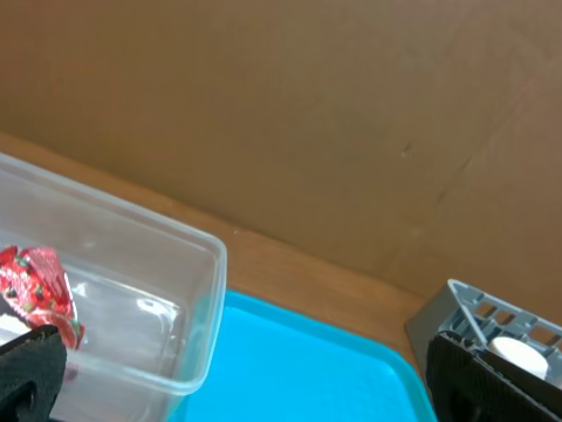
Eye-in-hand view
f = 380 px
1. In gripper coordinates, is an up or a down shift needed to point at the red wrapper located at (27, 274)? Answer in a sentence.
In the gripper frame, the vertical direction toward the red wrapper located at (27, 274) is down.
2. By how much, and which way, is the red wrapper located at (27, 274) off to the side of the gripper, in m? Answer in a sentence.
Measured sideways from the fingers, the position of the red wrapper located at (27, 274) is 0.20 m left.
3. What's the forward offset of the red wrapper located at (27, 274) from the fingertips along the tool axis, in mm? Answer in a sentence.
The forward offset of the red wrapper located at (27, 274) from the gripper's fingertips along the gripper's axis is 209 mm.
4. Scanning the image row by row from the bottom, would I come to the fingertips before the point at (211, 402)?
No.
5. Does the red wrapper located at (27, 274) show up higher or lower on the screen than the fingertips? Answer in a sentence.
In the image, the red wrapper located at (27, 274) appears higher than the fingertips.
